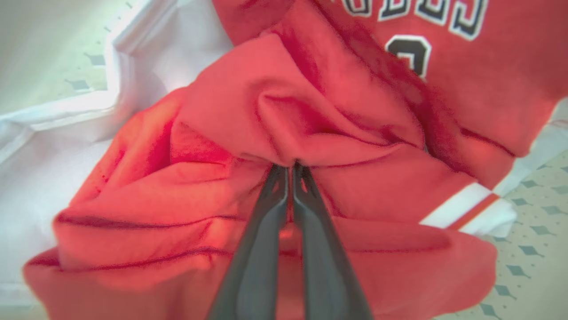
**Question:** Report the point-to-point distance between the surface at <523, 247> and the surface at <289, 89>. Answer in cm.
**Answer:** 14.8 cm.

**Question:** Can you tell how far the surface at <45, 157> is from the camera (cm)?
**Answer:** 7.8 cm.

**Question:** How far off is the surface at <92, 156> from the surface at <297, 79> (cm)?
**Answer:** 9.6 cm.

